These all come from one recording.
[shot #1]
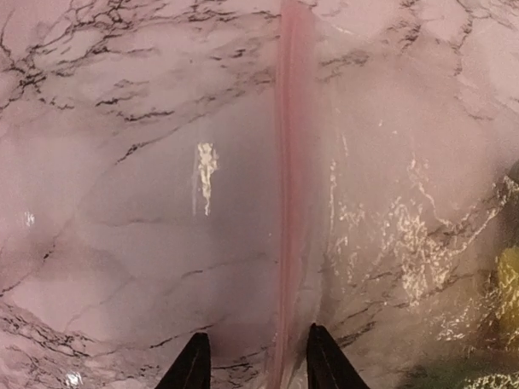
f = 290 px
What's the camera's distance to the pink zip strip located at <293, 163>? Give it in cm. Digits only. 9.6
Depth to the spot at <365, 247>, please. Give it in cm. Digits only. 9.9
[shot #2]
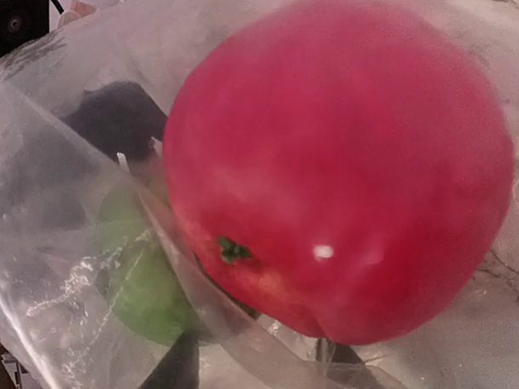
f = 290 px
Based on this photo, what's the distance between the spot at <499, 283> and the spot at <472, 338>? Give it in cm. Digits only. 2.1
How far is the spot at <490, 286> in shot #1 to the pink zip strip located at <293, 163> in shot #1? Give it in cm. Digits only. 11.3
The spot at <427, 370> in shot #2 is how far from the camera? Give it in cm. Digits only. 8.0
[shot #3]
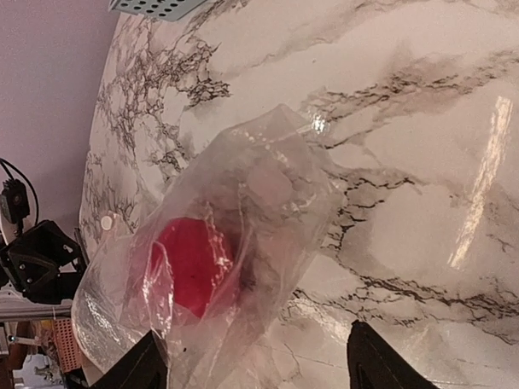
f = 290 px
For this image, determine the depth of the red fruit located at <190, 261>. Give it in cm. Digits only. 16.9
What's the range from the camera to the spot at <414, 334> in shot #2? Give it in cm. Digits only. 8.6
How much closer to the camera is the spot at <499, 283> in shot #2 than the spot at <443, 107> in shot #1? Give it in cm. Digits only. 3.5
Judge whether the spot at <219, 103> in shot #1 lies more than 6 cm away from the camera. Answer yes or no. yes
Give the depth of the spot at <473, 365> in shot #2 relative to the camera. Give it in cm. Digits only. 6.8
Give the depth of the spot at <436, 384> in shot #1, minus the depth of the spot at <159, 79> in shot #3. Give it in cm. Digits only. -21.9
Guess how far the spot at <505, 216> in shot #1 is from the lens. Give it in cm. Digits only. 10.5
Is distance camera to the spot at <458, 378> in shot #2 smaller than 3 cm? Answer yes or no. no
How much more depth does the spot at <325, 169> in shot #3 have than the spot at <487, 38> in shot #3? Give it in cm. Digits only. 6.4
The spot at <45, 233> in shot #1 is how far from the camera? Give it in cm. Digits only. 8.9
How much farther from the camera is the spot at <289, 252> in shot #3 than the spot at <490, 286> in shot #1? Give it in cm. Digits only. 6.3
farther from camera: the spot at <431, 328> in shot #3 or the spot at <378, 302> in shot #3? spot at <378, 302> in shot #3
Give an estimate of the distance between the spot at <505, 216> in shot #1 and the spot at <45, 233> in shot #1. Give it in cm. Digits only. 19.7
